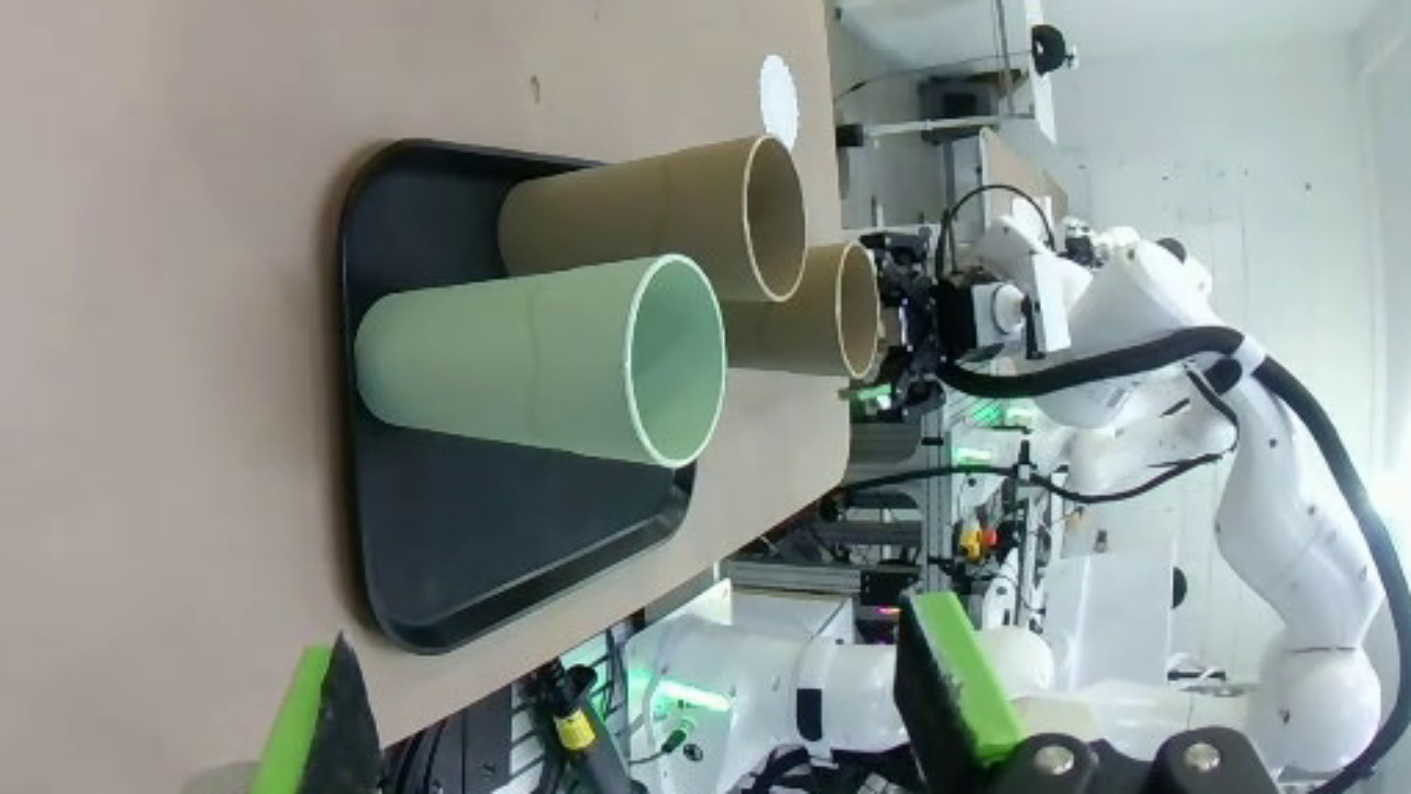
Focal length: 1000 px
| gripper opening for the green cup at pixel [538, 363] (cm) | 7.3 |
| the green cup at pixel [538, 363] depth value (cm) | 39.7 |
| the green cup at pixel [538, 363] longest dimension (cm) | 17.2 |
